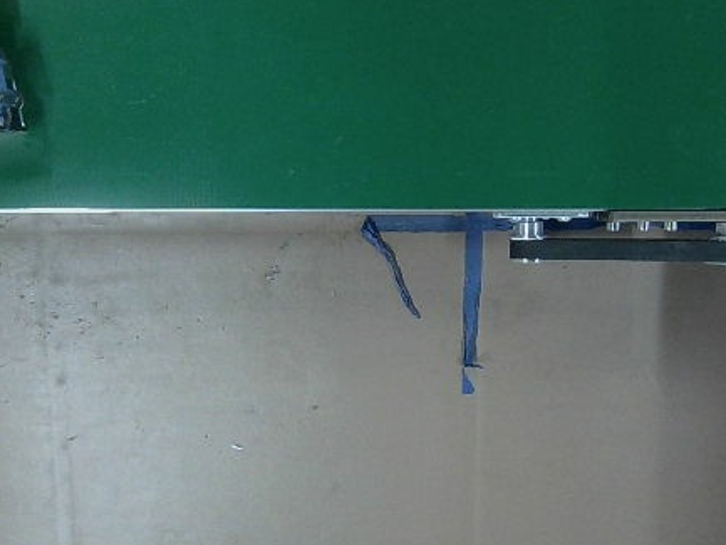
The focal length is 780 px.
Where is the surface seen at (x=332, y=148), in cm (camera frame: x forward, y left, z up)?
(38.3, 1.5, 6.0)

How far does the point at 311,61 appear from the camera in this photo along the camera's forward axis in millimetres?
381

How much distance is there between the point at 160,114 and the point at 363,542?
275 millimetres

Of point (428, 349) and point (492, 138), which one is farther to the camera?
point (428, 349)

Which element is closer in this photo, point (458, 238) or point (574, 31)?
point (574, 31)

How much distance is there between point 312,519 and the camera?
0.472 metres

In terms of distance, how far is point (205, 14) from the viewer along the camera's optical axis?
381 mm

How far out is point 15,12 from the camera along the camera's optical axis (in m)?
0.384

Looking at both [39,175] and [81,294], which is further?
[81,294]

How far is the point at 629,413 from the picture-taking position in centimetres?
46.1

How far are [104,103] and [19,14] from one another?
0.189 feet

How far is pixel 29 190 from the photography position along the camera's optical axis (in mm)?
388

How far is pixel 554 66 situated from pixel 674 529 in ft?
0.950

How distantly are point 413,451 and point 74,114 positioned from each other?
263 mm

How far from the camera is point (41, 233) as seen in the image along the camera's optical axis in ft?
1.515

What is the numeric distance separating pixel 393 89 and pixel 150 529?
0.300 m

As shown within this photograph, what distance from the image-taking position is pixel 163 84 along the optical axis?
0.384 m

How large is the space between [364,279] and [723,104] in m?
0.210

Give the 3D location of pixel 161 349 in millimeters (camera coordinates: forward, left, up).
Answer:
(465, 119, -46)

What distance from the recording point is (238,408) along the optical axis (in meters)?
0.467

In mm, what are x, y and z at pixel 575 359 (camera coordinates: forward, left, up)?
(460, -127, -52)
